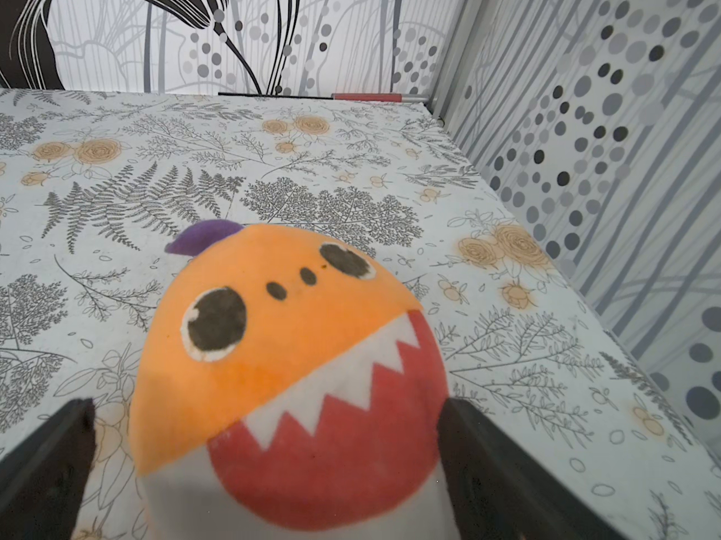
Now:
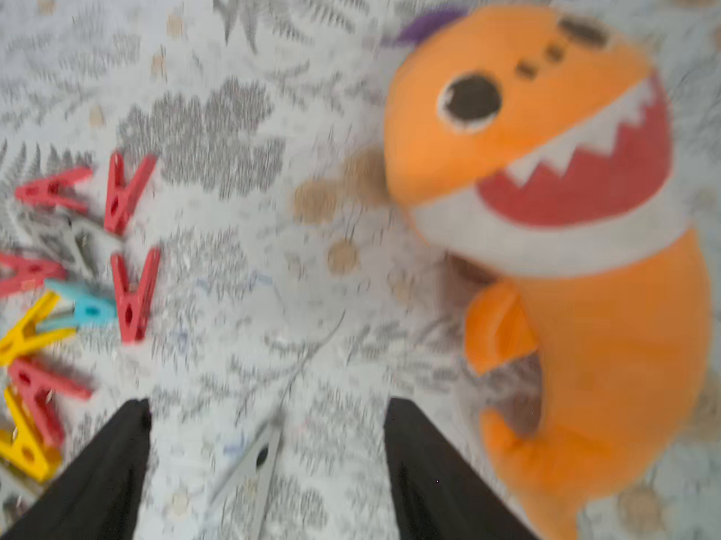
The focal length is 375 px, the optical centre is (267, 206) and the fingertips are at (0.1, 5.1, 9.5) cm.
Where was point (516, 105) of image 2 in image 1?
[259, 331]
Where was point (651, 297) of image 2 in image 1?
out of view
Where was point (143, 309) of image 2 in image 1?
out of view
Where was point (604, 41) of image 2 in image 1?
[364, 269]
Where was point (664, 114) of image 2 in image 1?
[433, 359]
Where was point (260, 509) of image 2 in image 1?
out of view
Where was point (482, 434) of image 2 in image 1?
out of view
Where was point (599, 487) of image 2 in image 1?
out of view
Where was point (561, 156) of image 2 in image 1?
[308, 409]
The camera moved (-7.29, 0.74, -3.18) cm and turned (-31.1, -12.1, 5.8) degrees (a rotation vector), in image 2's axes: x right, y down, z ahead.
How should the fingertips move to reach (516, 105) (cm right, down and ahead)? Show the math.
Match in image 1: (259, 331)
Lens distortion: small
Without the rotation = (259, 331) rotated by (31.1, 12.1, -5.8) degrees = (342, 118)
Parallax in x = 342 - 516 = -174 px
Pixels from centre = 342 - 267 = 75 px
Depth = (focal length * move right - pixels from centre * move ahead) / parallax = (375 * (-7.29) - 75 * (-3.18)) / (-174) = (-2733.75 - (-238.5)) / (-174) = -2495.25 / (-174) = 14.3 cm
Right of the camera ≈ 9.5 cm
Down from the camera ≈ -3.6 cm
Offset = (right, down, depth) - fingertips = (9.5, -3.6, 14.3) - (0.1, 5.1, 9.5) = (9.4, -8.7, 4.8) cm
Between the fingers? no
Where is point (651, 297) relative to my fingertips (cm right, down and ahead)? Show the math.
Match in image 1: out of view, so can't triangulate
Estimated depth ≈ 14.1 cm
Right of the camera ≈ 14.5 cm
Down from the camera ≈ 3.2 cm
Offset = (right, down, depth) - fingertips = (14.5, 3.2, 14.1) - (0.1, 5.1, 9.5) = (14.4, -1.9, 4.6) cm
Between the fingers? no
